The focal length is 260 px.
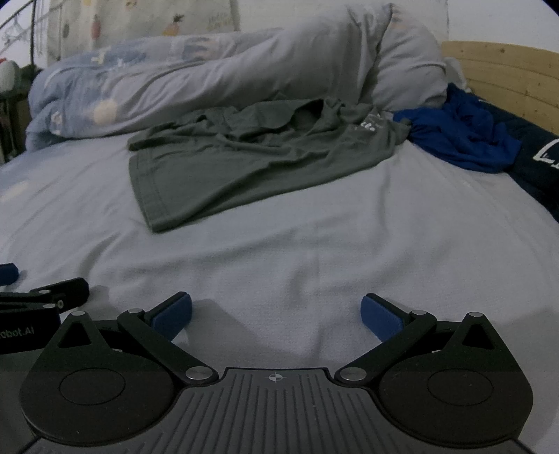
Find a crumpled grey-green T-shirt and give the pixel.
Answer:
(245, 164)

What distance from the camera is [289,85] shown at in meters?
0.550

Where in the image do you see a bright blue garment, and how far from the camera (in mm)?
(465,140), 433 mm

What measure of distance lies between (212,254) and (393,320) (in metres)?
0.136

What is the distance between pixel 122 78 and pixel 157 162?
469 millimetres

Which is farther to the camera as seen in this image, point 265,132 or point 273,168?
point 265,132

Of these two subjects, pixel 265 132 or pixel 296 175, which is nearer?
pixel 296 175

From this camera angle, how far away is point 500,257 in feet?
0.602

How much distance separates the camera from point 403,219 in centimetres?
23.3

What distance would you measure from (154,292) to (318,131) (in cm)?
37.5

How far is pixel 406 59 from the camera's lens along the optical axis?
1.764ft

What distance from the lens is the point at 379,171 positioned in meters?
0.324

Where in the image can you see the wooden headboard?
(507, 66)

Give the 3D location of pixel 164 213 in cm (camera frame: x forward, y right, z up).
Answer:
(22.8, -10.3, 1.9)

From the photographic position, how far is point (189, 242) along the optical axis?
0.202m

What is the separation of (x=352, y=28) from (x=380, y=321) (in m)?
0.730

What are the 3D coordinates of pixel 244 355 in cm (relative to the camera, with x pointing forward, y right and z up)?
(12.8, -1.7, -6.5)

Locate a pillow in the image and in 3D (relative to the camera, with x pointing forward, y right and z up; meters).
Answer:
(402, 59), at (0.544, 0.350, 0.481)

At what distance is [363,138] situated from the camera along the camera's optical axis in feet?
1.334

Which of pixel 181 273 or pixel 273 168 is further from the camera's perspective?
pixel 273 168

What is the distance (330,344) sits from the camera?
0.440 feet
